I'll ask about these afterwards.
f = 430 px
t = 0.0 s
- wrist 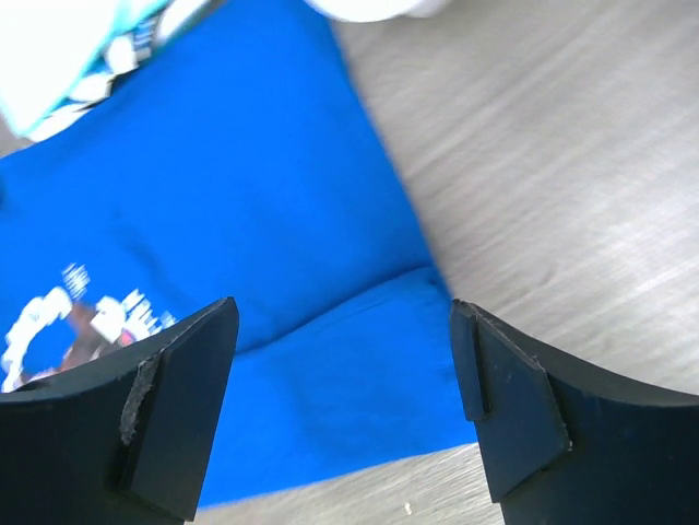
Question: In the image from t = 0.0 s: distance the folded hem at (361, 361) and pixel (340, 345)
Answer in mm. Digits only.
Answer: 19

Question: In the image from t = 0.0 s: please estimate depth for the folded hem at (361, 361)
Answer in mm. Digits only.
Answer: 300

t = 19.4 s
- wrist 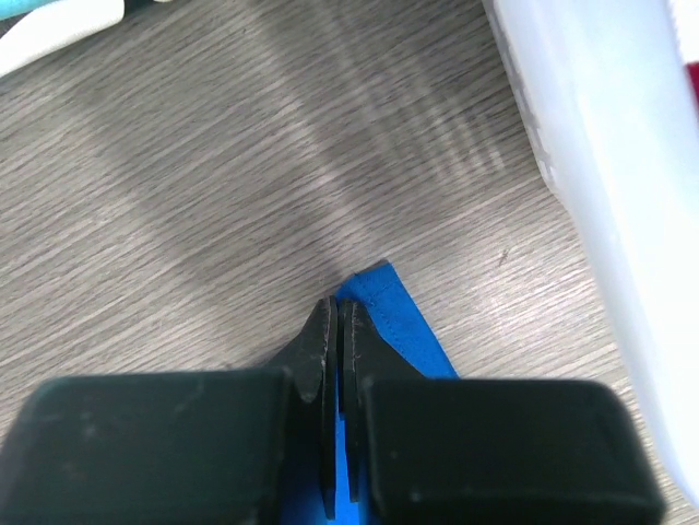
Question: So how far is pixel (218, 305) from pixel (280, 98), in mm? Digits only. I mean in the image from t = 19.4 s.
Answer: 74

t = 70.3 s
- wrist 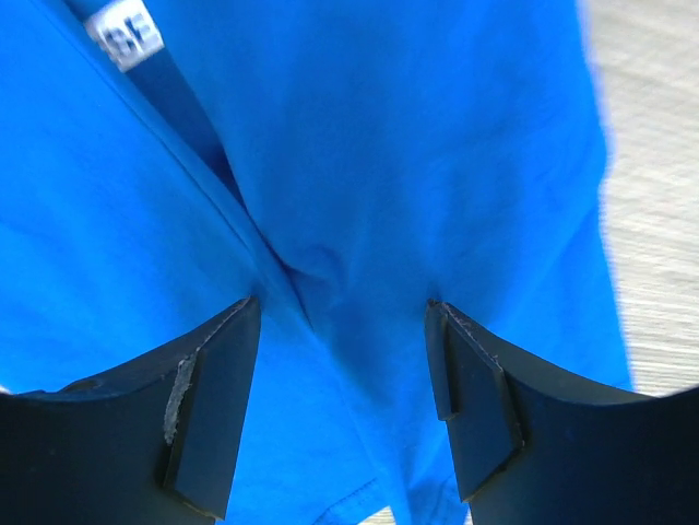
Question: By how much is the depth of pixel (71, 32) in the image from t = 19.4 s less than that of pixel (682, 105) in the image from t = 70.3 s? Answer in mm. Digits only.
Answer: 42

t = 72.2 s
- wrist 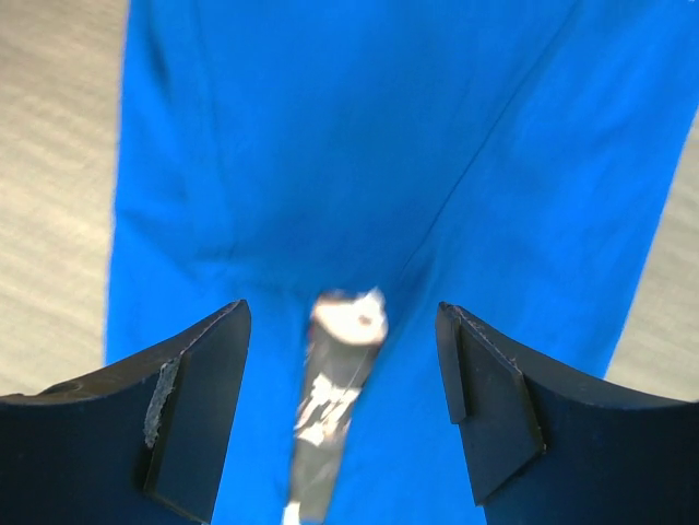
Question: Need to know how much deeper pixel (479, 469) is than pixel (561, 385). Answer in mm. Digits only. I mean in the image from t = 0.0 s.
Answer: 200

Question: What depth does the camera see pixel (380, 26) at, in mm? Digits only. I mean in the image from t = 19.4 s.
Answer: 132

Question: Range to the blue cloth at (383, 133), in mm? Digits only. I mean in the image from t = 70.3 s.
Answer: 133

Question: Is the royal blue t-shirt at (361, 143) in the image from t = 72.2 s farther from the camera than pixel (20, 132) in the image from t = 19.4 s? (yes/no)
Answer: yes

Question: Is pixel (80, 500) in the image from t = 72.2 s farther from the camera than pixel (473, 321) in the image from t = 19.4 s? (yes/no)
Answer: no

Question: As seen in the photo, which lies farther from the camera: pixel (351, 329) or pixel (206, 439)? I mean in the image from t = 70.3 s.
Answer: pixel (351, 329)

